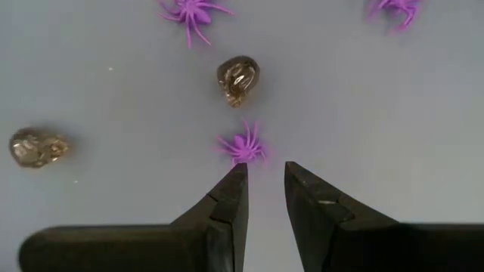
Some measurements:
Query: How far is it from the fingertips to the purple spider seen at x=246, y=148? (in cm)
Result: 3 cm
